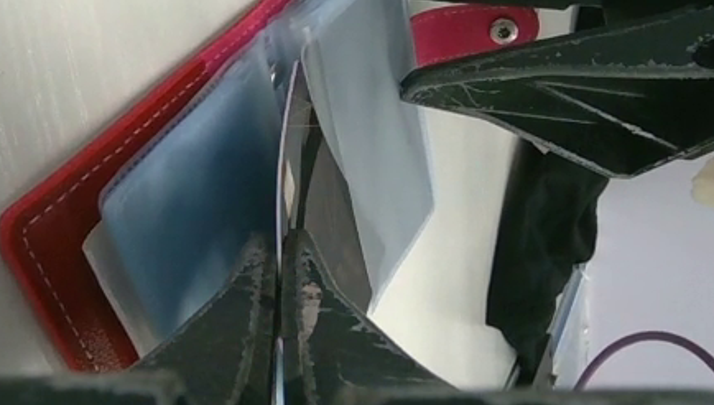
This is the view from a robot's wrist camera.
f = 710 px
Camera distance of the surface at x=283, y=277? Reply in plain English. The surface at x=283, y=277 appears at a camera distance of 11.5 cm.
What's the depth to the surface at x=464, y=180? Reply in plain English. The surface at x=464, y=180 appears at a camera distance of 33.3 cm.
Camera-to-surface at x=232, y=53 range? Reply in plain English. From the lens, the surface at x=232, y=53 is about 15.4 cm away.
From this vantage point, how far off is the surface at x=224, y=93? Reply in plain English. Measured from the camera, the surface at x=224, y=93 is 14.5 cm away.
